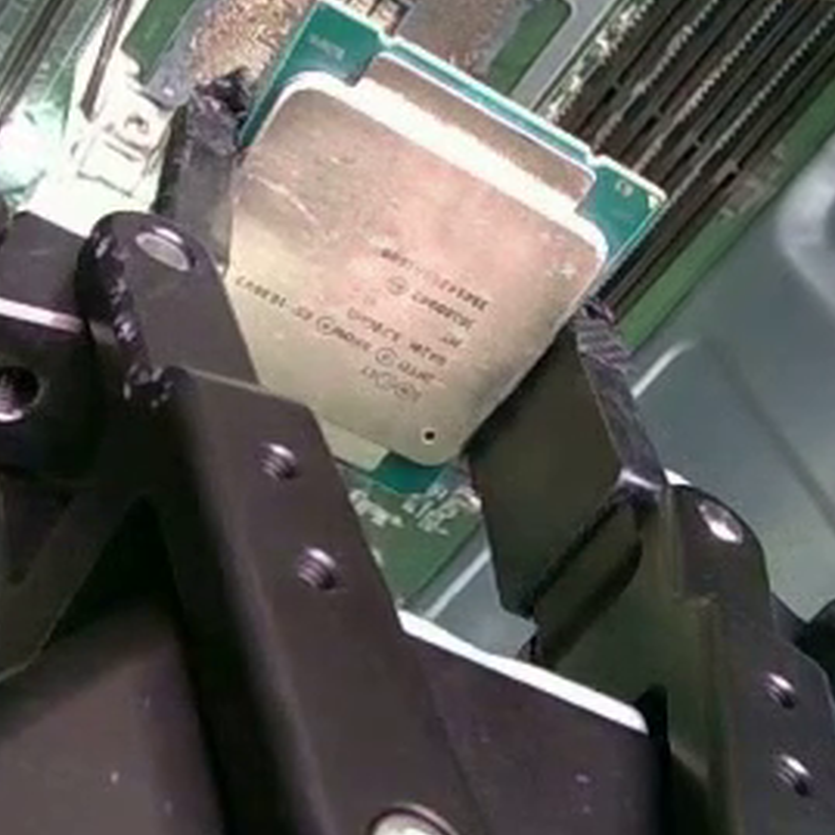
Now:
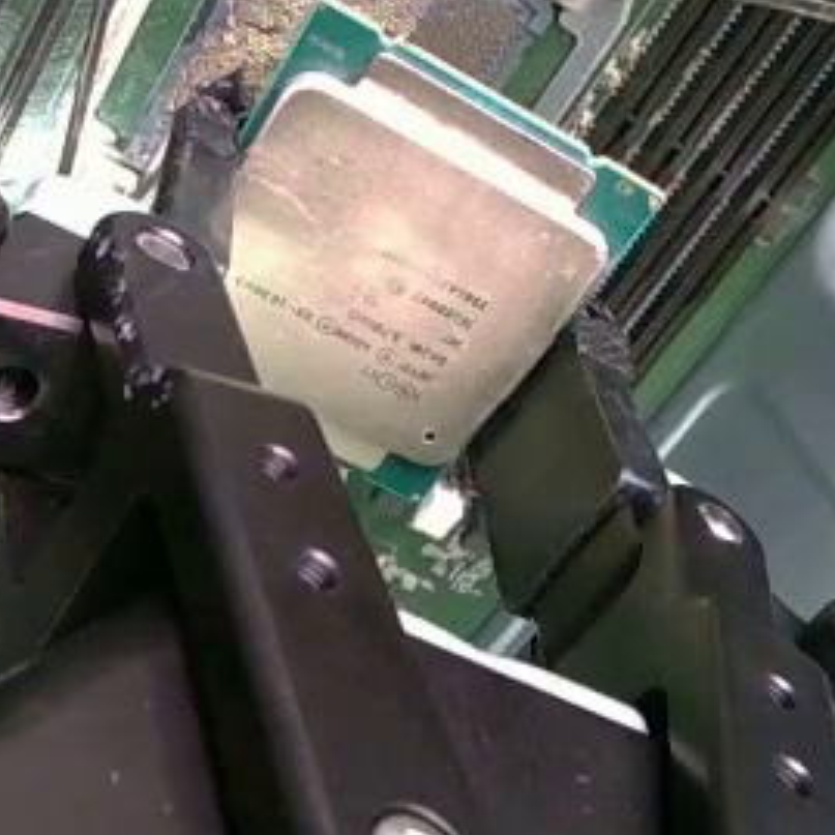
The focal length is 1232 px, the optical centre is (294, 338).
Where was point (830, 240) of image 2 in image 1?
[790, 213]
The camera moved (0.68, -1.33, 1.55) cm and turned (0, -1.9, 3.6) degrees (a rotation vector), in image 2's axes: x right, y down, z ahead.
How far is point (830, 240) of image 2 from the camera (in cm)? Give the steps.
In image 1: (790, 213)
Lens distortion: small
Corrected for the turn = (790, 213) rotated by (0, 1.9, -3.6) degrees = (829, 179)
Shift in y = 179 - 240 = -61 px
Pixels from centre = 179 - 338 = -159 px
Depth = (focal length * move down - pixels from centre * move ahead) / shift = (1232 * (-1.33) - (-159) * 1.55) / (-61) = (-1638.56 - (-246.45)) / (-61) = -1392.11 / (-61) = 22.8 cm
